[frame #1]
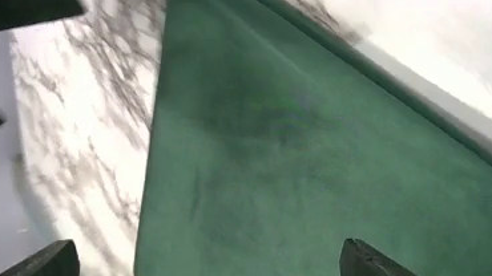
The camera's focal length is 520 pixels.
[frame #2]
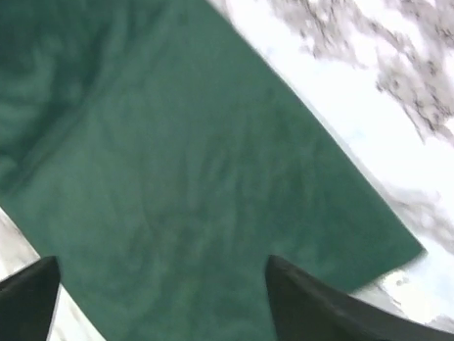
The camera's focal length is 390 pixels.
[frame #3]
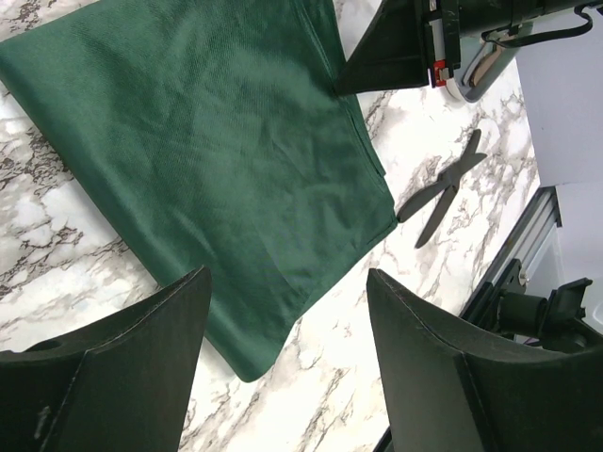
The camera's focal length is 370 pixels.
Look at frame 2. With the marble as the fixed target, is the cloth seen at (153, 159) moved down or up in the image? up
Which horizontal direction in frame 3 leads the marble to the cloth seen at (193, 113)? right
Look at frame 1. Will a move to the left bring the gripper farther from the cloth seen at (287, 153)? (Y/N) Y
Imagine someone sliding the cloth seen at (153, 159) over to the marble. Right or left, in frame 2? right
